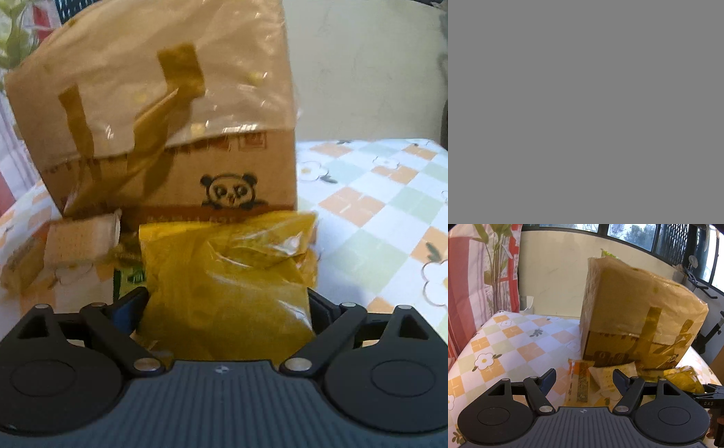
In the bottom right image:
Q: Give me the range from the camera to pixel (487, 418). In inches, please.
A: Around 1.7in
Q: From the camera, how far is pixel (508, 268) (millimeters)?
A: Around 467mm
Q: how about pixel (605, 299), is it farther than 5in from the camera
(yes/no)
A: Yes
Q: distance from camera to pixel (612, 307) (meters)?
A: Around 0.205m
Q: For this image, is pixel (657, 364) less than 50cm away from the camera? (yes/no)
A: Yes
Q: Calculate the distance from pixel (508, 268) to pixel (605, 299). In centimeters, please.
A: Around 55.4cm
